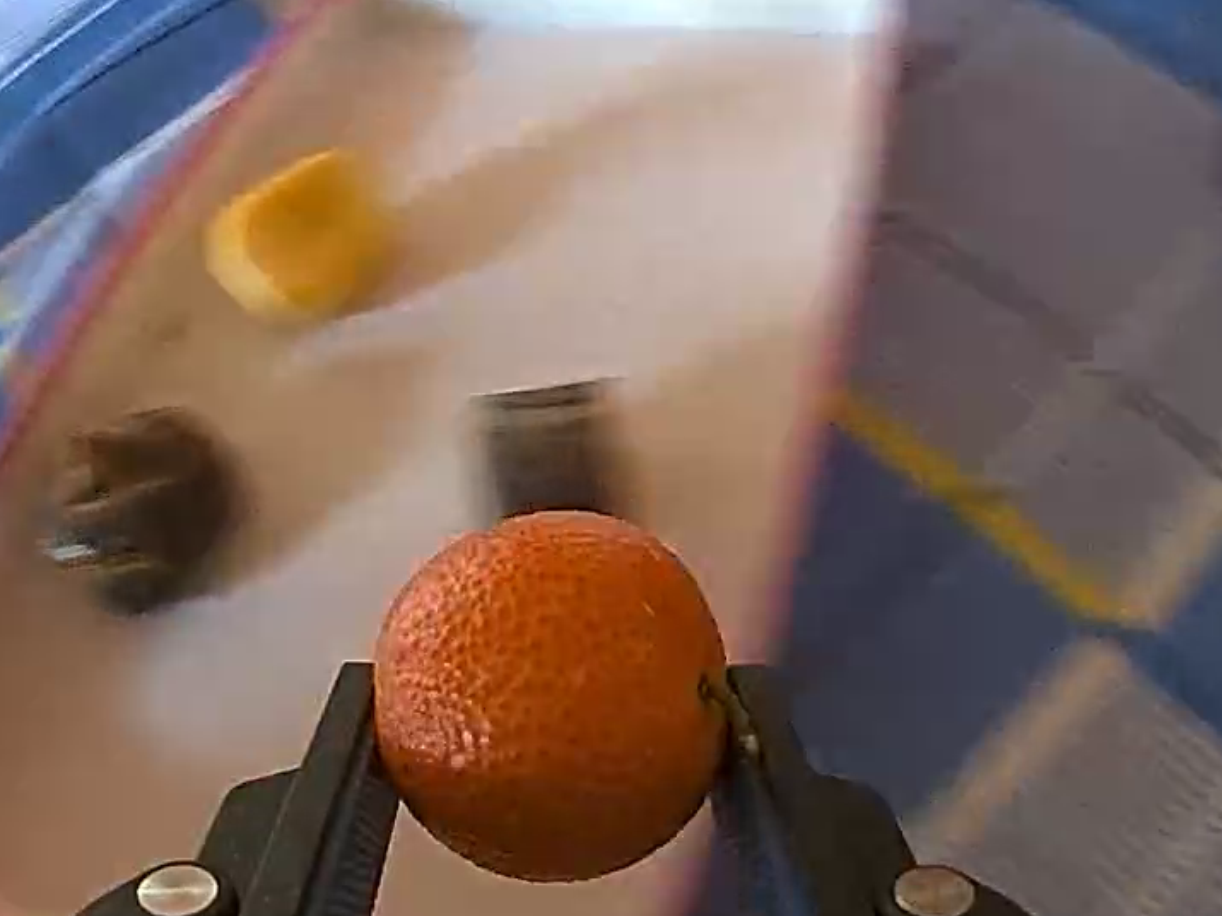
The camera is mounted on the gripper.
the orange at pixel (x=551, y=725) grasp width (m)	0.034
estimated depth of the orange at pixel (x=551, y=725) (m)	0.096
